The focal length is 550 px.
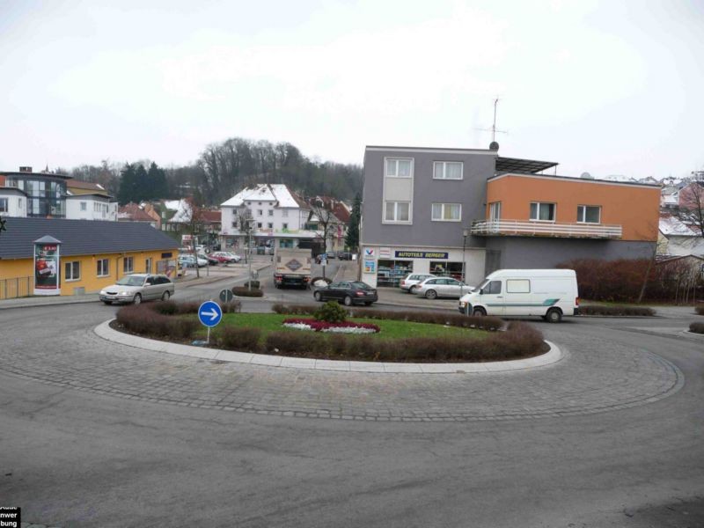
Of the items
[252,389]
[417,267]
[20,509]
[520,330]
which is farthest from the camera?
[417,267]

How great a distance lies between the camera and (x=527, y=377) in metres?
12.1

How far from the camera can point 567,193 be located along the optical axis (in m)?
37.8

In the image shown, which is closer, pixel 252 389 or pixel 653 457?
pixel 653 457

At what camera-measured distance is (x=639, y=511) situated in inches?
224

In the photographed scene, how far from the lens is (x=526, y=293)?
2406cm

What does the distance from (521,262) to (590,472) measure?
104 feet

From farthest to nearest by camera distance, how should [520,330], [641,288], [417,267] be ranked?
[417,267] > [641,288] > [520,330]

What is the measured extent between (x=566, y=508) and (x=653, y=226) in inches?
1510

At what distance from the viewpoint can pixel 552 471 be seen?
670cm

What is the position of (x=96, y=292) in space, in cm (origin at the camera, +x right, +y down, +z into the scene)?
(-1628, 182, 3478)

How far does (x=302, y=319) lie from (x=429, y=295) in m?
19.5

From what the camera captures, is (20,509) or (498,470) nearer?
(20,509)

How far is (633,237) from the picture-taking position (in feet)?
127

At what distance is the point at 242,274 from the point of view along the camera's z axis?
56000mm

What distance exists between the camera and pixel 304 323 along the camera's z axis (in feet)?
53.1

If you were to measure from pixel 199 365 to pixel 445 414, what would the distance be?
5.46m

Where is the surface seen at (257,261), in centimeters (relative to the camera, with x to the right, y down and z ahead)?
(-1323, -31, 7638)

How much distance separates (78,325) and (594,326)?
20197 mm

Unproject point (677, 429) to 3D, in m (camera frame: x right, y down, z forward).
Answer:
(5.19, 2.63, 8.72)

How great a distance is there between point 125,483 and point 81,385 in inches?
180

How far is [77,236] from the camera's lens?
35.9 m
